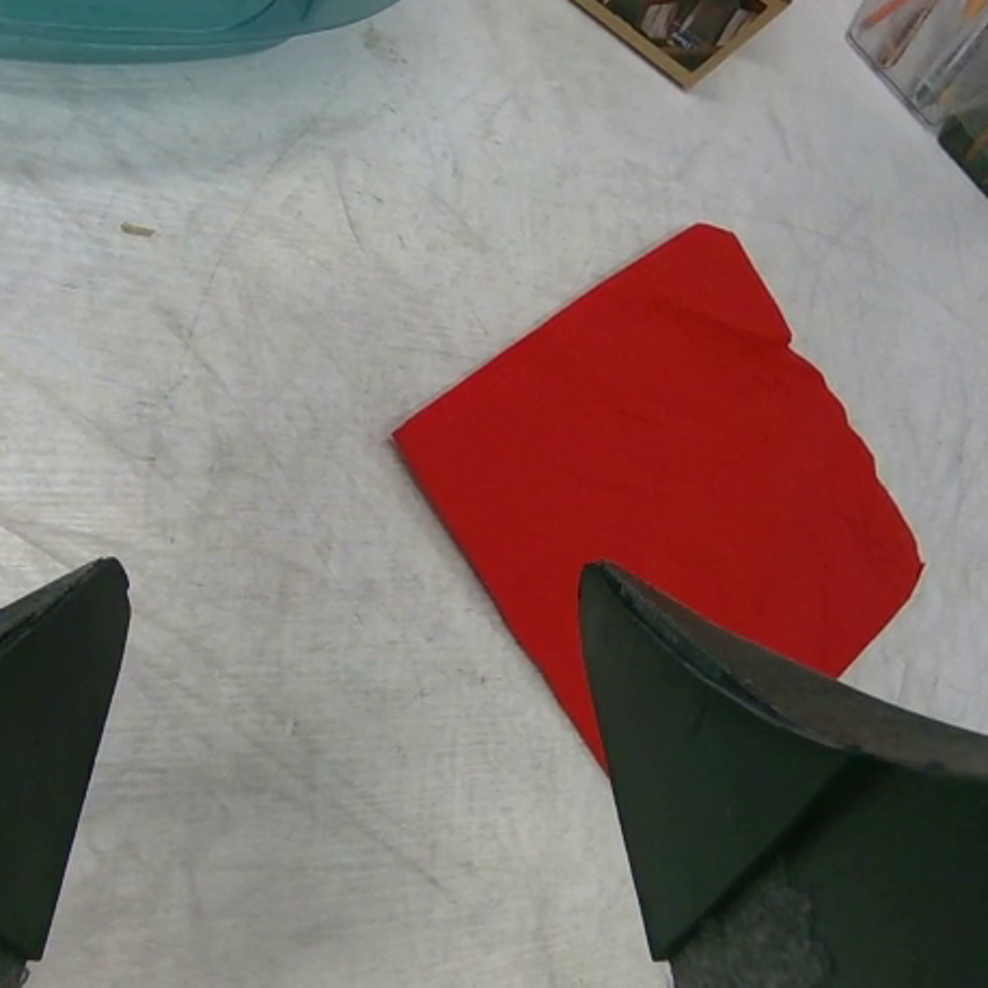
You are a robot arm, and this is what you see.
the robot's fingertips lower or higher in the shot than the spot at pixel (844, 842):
Higher
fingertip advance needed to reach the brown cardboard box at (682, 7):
30 cm
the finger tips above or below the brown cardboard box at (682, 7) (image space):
Below
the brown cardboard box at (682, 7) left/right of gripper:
Right
